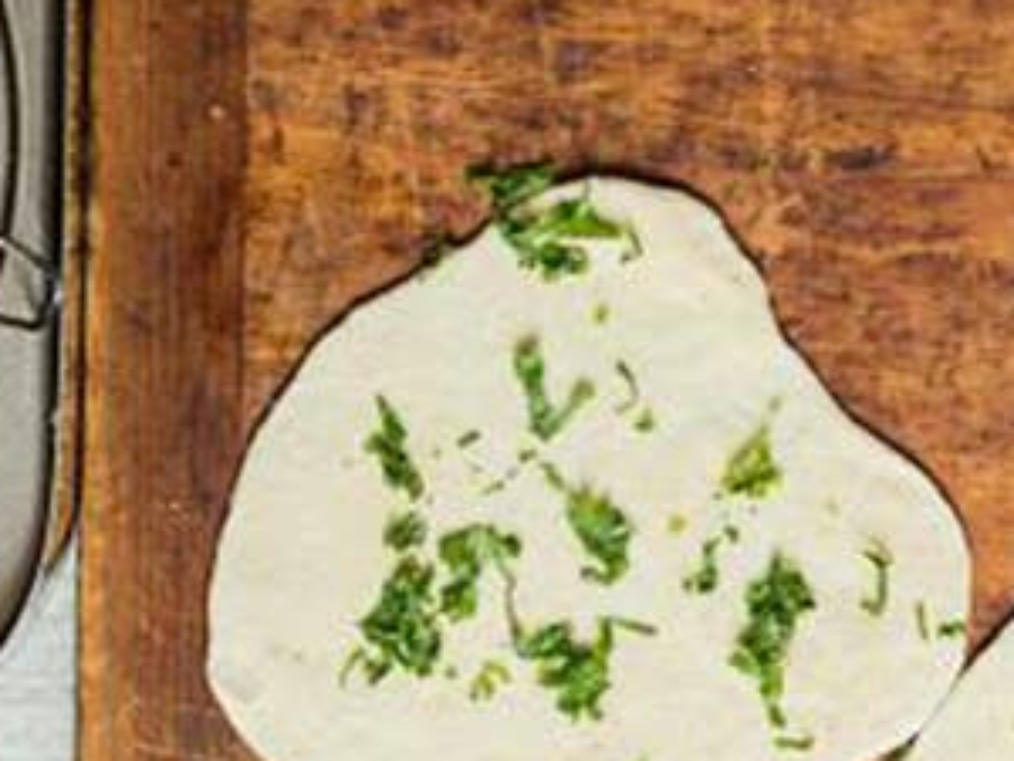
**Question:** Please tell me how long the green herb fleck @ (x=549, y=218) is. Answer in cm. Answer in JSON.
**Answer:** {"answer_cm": 3.9}

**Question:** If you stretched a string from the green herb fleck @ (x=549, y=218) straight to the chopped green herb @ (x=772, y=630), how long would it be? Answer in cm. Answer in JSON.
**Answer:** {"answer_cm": 10.0}

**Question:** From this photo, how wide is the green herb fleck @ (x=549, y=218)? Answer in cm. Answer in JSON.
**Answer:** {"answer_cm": 2.1}

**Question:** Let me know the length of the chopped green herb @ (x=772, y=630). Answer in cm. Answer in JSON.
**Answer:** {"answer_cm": 3.6}

